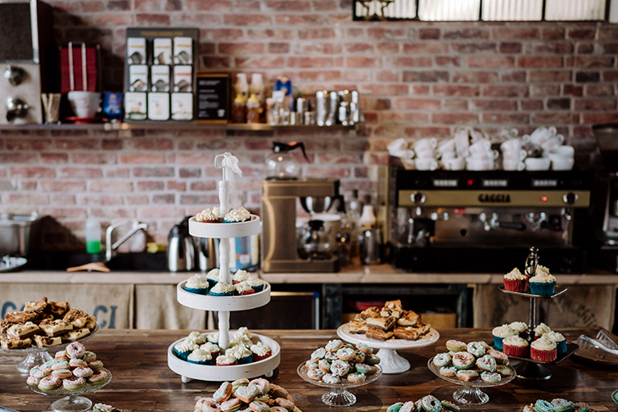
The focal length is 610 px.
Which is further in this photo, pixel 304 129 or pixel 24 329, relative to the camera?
pixel 304 129

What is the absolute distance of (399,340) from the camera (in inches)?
80.0

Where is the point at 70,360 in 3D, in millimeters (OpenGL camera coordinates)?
(-698, -453, -1729)

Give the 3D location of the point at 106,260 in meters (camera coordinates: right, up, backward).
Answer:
(-1.25, -0.34, -3.69)

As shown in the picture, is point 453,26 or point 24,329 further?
point 453,26

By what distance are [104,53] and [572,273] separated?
10.5ft

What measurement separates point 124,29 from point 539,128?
2.76 meters

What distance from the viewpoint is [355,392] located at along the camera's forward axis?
6.23 ft

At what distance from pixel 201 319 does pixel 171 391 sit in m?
1.58

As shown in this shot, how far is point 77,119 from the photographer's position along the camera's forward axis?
3.73 meters

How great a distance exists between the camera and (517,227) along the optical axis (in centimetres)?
364

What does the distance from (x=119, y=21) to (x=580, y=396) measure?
343cm

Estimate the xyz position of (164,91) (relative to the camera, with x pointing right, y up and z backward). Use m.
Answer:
(-0.89, 0.71, -3.73)

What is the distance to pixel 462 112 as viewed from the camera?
4103 mm

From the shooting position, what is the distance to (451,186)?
11.7 feet

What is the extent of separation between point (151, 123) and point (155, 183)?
506mm

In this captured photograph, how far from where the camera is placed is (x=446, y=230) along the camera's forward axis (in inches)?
145

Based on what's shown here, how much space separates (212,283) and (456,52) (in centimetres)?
276

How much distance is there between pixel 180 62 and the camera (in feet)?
12.3

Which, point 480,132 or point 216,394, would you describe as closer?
point 216,394

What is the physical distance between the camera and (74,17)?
3933 mm
